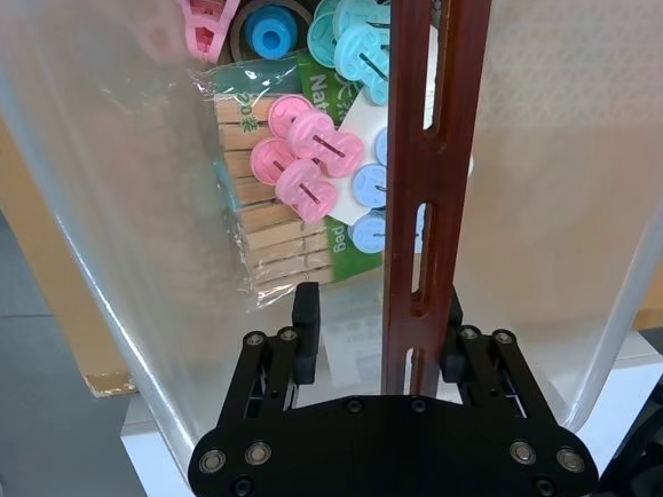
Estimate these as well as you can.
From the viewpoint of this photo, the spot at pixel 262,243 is 27.5 centimeters away.
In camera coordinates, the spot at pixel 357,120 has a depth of 23.4 centimeters.
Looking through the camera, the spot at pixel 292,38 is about 21.9 centimeters away.
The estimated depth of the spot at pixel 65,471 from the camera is 126.7 centimeters.
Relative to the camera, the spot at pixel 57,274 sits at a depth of 32.2 centimeters.
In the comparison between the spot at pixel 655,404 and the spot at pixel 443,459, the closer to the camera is the spot at pixel 443,459.
